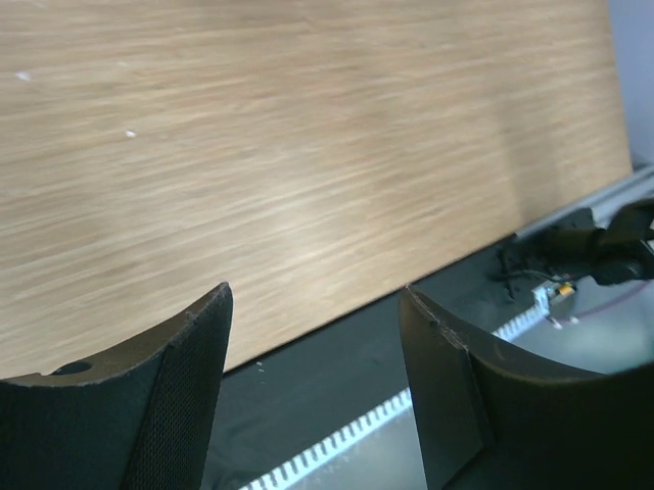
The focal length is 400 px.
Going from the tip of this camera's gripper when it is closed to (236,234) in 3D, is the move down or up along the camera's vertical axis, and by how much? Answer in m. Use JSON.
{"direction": "up", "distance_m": 0.030}

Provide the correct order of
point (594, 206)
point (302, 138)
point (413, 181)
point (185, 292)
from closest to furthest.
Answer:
point (185, 292) → point (302, 138) → point (413, 181) → point (594, 206)

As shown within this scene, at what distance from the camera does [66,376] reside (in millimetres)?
68

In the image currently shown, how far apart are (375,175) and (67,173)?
0.274 meters

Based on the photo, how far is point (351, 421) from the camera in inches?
16.07

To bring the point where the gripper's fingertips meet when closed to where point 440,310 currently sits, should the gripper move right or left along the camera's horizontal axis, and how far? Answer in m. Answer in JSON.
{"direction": "right", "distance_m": 0.036}

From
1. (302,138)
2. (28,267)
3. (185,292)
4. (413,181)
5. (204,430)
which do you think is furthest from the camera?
(413,181)

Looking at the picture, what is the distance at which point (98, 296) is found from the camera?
0.305m

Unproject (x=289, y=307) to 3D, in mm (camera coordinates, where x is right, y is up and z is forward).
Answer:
(-36, -57, 378)

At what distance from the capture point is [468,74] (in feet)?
1.564

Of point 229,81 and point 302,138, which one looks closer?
point 229,81

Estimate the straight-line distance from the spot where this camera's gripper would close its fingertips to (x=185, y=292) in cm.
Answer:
22.0

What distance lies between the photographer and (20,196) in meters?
0.282

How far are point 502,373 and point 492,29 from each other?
546 millimetres

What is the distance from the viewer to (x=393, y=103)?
428 mm

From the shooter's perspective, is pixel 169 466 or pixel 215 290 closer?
pixel 169 466

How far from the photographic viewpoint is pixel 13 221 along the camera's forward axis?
280 mm

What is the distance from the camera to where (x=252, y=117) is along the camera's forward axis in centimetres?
35.8

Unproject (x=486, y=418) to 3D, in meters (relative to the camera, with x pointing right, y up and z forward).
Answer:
(0.029, -0.032, 0.074)

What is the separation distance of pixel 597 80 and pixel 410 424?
57.1 cm

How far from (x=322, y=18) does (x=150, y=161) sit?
21.7 cm

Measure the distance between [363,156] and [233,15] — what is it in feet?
0.571

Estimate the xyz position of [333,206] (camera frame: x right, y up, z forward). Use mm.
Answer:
(6, 40, 397)

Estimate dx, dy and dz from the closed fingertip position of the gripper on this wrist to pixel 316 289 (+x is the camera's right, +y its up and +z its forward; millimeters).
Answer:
(-8, -23, 242)

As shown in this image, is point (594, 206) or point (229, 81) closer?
point (229, 81)

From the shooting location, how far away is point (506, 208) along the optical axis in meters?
0.512

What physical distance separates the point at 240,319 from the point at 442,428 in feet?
0.918
